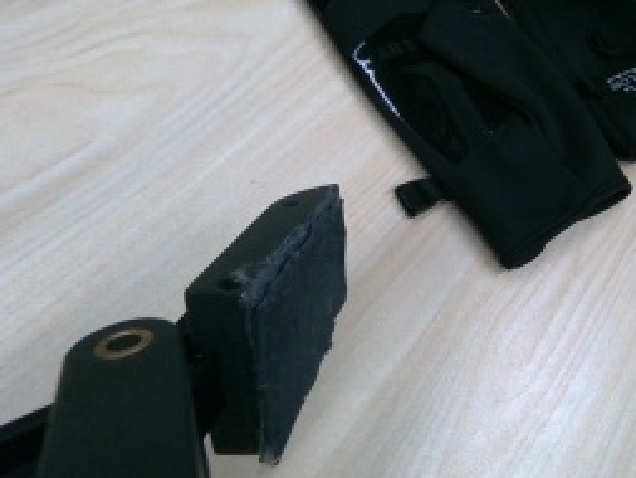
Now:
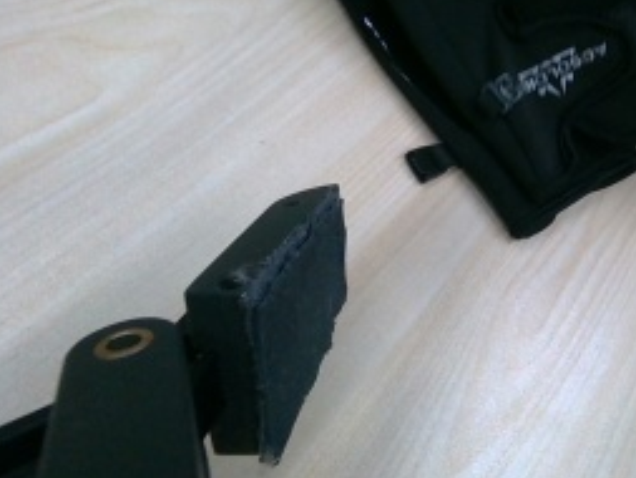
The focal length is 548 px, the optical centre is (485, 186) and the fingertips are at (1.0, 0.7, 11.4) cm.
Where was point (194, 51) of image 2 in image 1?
[186, 92]
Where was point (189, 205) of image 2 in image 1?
[181, 247]
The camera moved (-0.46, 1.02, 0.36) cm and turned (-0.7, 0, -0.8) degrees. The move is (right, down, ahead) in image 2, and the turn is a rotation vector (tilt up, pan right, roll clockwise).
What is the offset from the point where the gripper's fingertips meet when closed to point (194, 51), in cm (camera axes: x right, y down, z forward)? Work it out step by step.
In image 1: (186, 92)
Lens distortion: small
Without the rotation = (186, 92) rotated by (0.7, 0, 0.8) degrees = (187, 81)
Disparity in y = 81 − 51 = 30 px
Pixels from centre = 81 − 186 = -105 px
Depth = (focal length × move down − pixels from centre × move ahead) ÷ disparity = (548 × 1.02 − (-105) × 0.36) ÷ 30 = (558.96 − (-37.8)) ÷ 30 = 596.76 ÷ 30 = 19.9 cm
Right of the camera = (x − centre x) × depth ÷ focal length = (194 − 485) × 19.9 ÷ 548 = -10.6 cm
Down from the camera = (y − centre y) × depth ÷ focal length = (51 − 186) × 19.9 ÷ 548 = -4.9 cm
From the fingertips = (right, down, depth) − fingertips = (-10.6, -4.9, 19.9) − (1.0, 0.7, 11.4) = (-11.6, -5.6, 8.5) cm
If I closed now, would that point be between the fingertips? no
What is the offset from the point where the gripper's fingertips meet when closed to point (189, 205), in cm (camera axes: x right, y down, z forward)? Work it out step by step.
In image 1: (181, 247)
Lens distortion: small
Without the rotation = (181, 247) rotated by (0.7, 0, 0.8) degrees = (181, 236)
Disparity in y = 236 − 205 = 31 px
Pixels from centre = 236 − 186 = 50 px
Depth = (focal length × move down − pixels from centre × move ahead) ÷ disparity = (548 × 1.02 − 50 × 0.36) ÷ 31 = (558.96 − 18) ÷ 31 = 540.96 ÷ 31 = 17.5 cm
Right of the camera = (x − centre x) × depth ÷ focal length = (189 − 485) × 17.5 ÷ 548 = -9.5 cm
Down from the camera = (y − centre y) × depth ÷ focal length = (205 − 186) × 17.5 ÷ 548 = 0.6 cm
From the fingertips = (right, down, depth) − fingertips = (-9.5, 0.6, 17.5) − (1.0, 0.7, 11.4) = (-10.5, -0.1, 6.1) cm
If I closed now, would that point be between the fingertips? no
